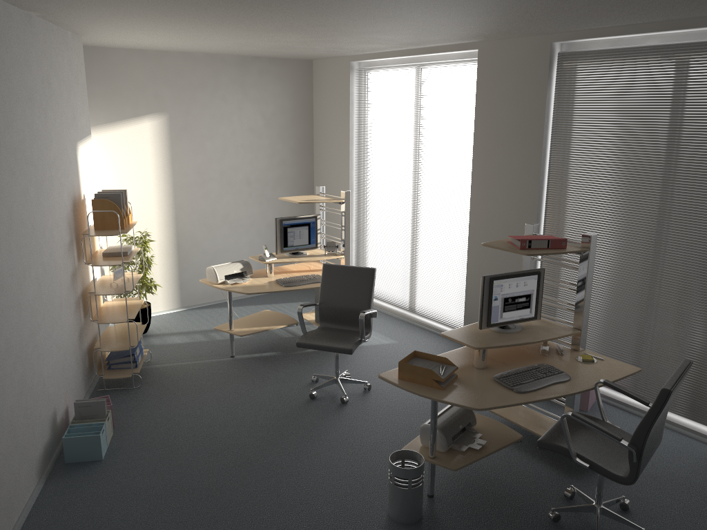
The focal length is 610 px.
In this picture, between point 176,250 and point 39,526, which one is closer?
point 39,526

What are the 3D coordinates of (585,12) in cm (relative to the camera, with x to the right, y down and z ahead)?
(151, -164, 397)

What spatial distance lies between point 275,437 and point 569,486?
207 centimetres

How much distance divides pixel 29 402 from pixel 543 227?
4.27 m

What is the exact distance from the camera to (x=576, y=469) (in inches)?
164

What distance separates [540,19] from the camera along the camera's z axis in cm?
428

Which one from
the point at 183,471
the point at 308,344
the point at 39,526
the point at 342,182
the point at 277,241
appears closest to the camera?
the point at 39,526

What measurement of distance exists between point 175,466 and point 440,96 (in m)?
4.42

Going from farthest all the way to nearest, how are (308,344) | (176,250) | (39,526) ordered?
(176,250), (308,344), (39,526)

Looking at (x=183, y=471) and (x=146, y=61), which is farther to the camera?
(x=146, y=61)

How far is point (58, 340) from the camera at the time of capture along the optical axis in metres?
4.48

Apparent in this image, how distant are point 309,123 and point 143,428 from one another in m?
4.68

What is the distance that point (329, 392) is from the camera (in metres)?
5.30

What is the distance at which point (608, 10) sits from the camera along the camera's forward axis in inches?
152

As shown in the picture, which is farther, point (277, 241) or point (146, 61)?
point (146, 61)

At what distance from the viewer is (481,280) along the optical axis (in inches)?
161

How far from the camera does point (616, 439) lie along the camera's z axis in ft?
10.4

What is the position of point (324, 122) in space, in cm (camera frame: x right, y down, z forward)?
(-37, -183, 785)

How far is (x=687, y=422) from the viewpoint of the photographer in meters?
4.71

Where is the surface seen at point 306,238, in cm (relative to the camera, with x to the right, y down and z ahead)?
(-49, -28, 639)

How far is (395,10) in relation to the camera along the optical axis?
3908mm

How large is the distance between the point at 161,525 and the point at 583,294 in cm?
308

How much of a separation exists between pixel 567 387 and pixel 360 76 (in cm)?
488
